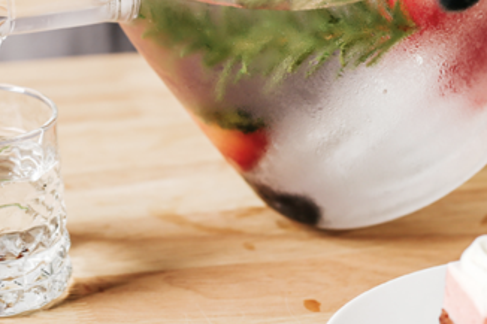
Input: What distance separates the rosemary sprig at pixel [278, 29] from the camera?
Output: 54.8 centimeters.
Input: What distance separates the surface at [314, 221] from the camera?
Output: 61.8 centimeters.
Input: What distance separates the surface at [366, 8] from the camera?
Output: 54.8 centimeters.
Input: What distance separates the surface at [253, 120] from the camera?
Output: 57.1 centimeters.
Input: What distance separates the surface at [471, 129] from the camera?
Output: 58.1 centimeters.
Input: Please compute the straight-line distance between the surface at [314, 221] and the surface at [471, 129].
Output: 8.5 centimeters.
